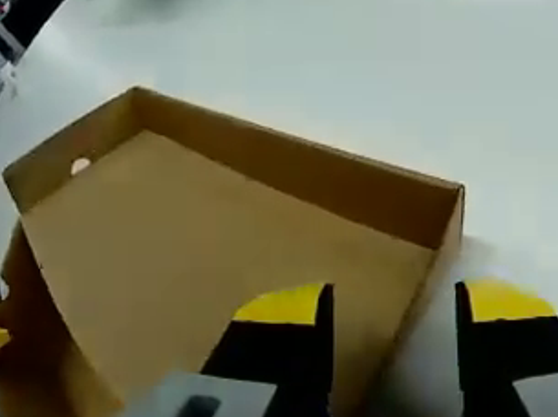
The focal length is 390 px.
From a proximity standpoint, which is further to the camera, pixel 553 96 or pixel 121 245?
pixel 121 245

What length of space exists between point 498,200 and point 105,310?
22.2cm

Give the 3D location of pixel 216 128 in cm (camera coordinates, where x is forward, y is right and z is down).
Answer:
(23.8, -4.0, -4.8)

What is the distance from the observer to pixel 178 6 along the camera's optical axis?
0.494 m

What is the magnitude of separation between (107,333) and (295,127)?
0.619ft

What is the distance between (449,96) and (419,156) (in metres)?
0.045

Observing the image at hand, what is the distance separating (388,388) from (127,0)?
78.9 centimetres

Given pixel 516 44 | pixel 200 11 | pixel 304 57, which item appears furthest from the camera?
pixel 200 11

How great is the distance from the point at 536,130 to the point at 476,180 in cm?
4.6

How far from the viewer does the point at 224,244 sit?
0.698 feet

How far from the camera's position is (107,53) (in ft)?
1.894

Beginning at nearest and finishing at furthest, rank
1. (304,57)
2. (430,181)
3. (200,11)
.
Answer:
(430,181) < (304,57) < (200,11)

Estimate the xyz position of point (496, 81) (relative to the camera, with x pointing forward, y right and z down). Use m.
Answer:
(0.197, 0.131, -0.075)

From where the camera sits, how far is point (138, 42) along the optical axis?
1.690 feet

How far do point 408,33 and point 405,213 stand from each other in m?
0.156

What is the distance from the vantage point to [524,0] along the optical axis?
202mm

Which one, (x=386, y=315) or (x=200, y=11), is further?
(x=200, y=11)

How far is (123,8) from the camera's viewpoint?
0.655m

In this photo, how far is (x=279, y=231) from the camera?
0.691ft

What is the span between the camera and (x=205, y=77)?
1.199 feet

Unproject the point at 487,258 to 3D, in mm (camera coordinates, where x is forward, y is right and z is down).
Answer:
(171, 100, 29)

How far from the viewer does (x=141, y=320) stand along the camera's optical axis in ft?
0.613

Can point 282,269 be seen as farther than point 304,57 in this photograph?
No
